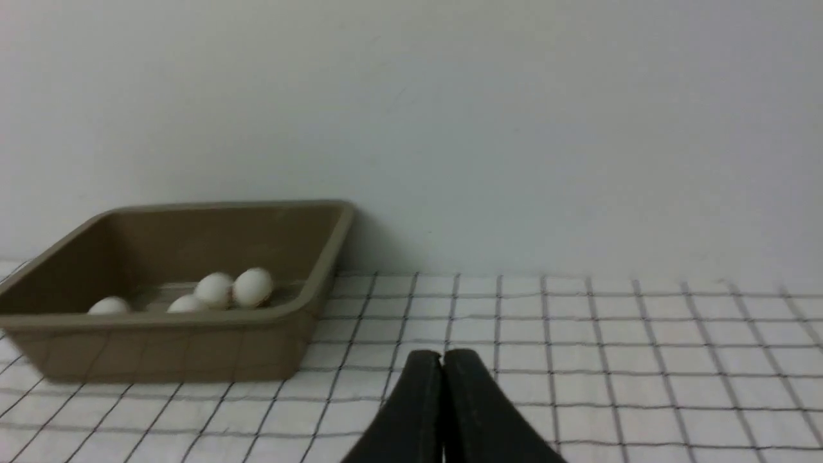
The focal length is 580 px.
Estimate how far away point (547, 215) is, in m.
0.620
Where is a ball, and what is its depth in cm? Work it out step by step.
Position in the image: (253, 288)
Edges: (235, 300), (270, 274)
Span in pixels = √((270 − 235)² + (300 − 274)²) = 44 px
True span ≈ 4.5 cm
Distance = focal length × true span / span in pixels = 580 × 4.5 / 44 = 59.3 cm
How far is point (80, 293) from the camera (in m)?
0.619
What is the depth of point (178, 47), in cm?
61.3
